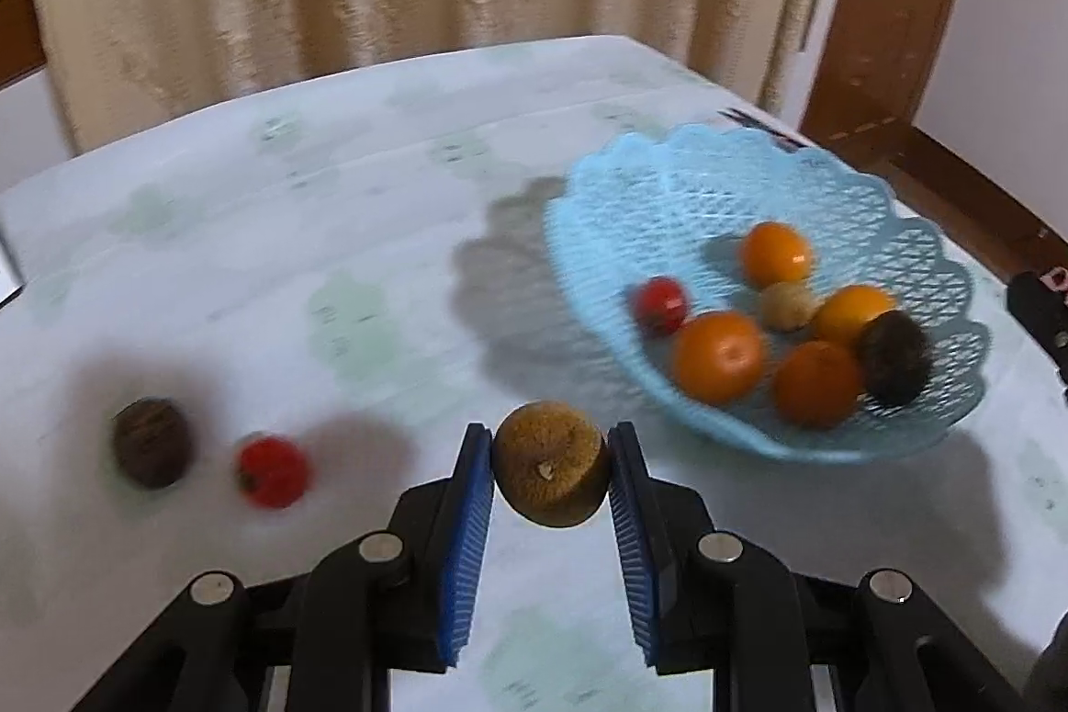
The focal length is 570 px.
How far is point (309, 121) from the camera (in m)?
0.388
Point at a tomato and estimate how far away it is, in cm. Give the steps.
Pixel: (659, 305)
Edges: (641, 326), (681, 286)
Size in pixels = sqrt((681 - 641)^2 + (326 - 286)^2) = 57 px
Physical size ≈ 2.5 cm
Distance = focal length * physical size / size in pixels = 570 * 2.5 / 57 = 25.0 cm
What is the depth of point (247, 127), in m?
0.370
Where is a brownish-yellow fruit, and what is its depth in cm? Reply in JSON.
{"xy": [553, 467], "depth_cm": 11.0}
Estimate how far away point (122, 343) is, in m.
0.232
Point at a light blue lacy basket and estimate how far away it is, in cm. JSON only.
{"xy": [670, 205], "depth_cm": 30.6}
